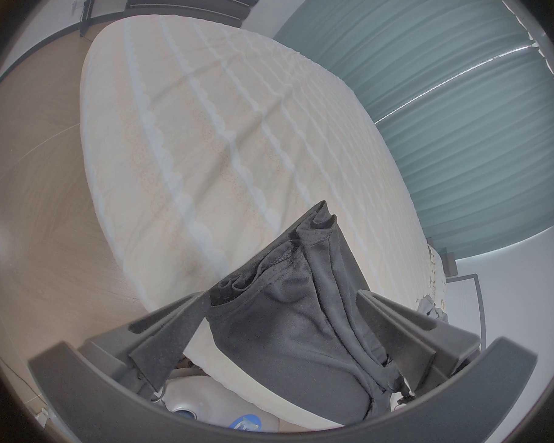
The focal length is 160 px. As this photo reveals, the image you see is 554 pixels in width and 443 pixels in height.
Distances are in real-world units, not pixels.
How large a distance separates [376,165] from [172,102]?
63.4cm

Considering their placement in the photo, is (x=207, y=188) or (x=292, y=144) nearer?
(x=207, y=188)

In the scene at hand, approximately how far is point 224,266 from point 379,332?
0.125m

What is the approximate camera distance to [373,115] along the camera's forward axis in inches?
45.62

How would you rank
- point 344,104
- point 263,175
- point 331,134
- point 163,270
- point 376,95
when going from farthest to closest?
point 376,95, point 344,104, point 331,134, point 263,175, point 163,270

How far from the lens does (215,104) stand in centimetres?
17.0

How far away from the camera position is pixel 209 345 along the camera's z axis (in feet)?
0.368

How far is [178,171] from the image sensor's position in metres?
0.130

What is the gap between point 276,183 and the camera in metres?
0.199

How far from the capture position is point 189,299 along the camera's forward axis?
79 mm

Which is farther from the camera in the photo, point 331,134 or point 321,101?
point 321,101

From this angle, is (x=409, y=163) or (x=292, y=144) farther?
(x=409, y=163)

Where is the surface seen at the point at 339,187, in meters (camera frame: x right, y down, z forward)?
(0.119, -0.065, 0.287)

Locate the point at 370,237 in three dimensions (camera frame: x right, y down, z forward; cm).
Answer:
(20.8, 3.7, 31.9)

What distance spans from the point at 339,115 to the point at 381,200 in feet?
1.040

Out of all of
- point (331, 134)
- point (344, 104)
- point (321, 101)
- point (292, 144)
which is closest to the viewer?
point (292, 144)

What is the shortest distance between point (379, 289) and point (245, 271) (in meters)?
0.317

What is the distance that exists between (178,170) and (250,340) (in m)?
0.171

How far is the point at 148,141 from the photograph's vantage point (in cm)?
11.7

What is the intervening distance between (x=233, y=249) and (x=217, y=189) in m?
0.061

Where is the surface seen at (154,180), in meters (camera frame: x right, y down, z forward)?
(-0.108, -0.035, 0.116)

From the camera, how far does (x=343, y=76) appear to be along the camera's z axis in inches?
43.78

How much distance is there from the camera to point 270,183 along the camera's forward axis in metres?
0.193
